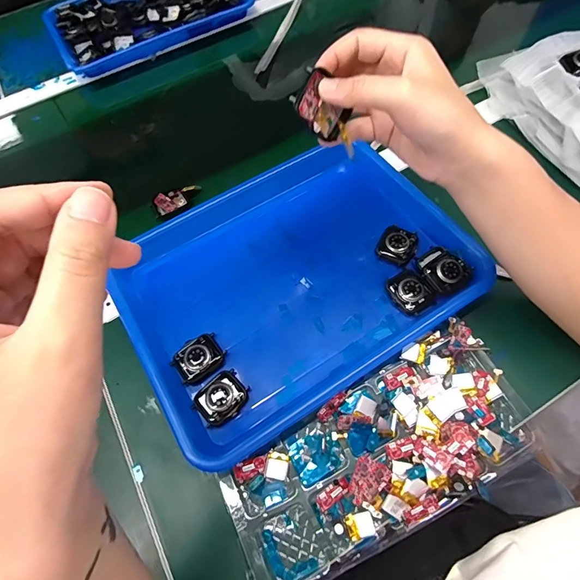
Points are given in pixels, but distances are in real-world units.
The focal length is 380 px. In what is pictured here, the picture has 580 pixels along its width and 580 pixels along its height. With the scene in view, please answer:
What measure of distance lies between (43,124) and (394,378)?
2.156ft

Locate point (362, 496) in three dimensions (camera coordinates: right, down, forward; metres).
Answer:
(0.057, 0.161, 0.294)

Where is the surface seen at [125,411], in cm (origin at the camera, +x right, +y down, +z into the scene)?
(-15.6, 11.5, 35.6)

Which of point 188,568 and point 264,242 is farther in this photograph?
point 264,242

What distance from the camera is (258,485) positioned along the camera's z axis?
0.314 metres

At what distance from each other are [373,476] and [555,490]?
31.7cm

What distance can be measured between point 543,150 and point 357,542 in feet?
1.527

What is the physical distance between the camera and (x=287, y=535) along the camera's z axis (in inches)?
11.81

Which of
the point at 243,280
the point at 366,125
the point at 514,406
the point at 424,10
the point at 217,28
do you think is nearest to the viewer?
the point at 366,125

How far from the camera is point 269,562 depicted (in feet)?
0.963

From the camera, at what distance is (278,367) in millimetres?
347

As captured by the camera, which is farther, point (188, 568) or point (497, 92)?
point (497, 92)

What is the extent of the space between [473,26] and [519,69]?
0.840 metres

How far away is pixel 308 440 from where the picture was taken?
0.330 metres

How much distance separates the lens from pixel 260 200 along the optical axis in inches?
16.89

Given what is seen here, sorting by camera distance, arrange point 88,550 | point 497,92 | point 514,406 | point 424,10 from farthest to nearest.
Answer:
point 424,10 > point 497,92 > point 514,406 > point 88,550

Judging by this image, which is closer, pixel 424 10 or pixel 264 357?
pixel 264 357

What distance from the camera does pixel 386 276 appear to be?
37.9cm

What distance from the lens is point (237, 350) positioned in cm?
35.4

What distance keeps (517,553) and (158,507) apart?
0.281 metres

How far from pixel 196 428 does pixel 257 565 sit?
0.364 feet

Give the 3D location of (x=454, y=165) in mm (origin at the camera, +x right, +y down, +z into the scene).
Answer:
(114, -86, 260)

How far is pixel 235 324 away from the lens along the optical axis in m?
0.370
